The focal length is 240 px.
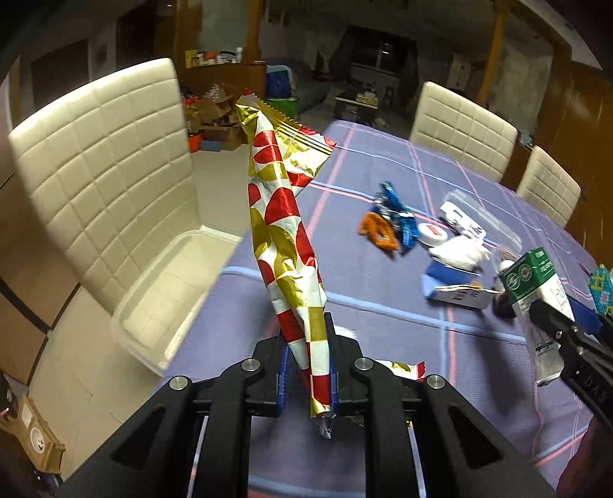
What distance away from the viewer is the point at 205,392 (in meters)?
0.065

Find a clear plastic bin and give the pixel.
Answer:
(168, 295)

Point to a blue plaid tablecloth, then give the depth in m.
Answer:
[383,290], 0.209 m

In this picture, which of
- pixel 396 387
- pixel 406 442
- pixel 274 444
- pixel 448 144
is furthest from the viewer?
pixel 448 144

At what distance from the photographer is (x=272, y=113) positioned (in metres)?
0.113

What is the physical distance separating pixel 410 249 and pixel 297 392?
0.638 feet

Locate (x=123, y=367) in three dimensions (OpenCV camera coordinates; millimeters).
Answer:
(-766, 449, 679)

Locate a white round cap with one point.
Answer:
[430,233]

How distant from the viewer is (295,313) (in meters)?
0.084

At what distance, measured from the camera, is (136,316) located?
0.451 m

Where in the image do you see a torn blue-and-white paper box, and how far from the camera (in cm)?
(455,287), 18.9 cm

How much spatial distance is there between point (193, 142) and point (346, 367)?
243.9 centimetres

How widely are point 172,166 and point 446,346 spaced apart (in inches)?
23.35

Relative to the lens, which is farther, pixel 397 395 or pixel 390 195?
pixel 390 195

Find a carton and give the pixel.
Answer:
(530, 279)

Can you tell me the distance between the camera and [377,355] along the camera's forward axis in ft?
0.548

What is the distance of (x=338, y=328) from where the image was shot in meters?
0.180

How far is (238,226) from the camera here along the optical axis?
136.2 centimetres

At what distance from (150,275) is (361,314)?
14.60 inches

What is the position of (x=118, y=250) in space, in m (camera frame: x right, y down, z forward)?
(-0.394, -0.020, 0.378)

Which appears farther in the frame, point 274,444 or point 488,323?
point 488,323

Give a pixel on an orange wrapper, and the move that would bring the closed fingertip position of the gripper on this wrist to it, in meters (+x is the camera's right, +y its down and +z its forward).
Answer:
(377, 231), offset (0.081, -0.067, 0.125)

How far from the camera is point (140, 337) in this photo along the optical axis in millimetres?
414
